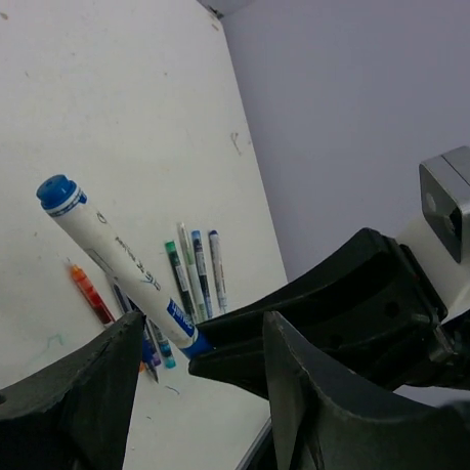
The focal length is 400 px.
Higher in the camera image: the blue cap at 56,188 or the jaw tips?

the blue cap at 56,188

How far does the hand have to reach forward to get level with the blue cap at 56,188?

0.038 m

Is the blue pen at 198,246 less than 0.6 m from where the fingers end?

yes

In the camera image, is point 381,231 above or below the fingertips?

above

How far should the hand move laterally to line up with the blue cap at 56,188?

0.058 m to the left

